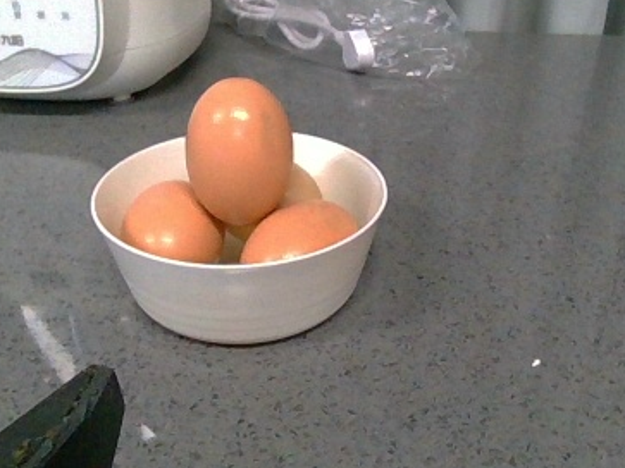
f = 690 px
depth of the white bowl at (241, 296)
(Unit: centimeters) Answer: 24.4
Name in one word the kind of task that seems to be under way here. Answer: Stacking
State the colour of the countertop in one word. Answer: Grey
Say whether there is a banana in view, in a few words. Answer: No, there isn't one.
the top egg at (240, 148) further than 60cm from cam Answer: No
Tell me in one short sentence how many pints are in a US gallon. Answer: There are eight pints in a US gallon.
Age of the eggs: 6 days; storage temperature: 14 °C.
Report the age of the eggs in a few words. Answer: 6 days old
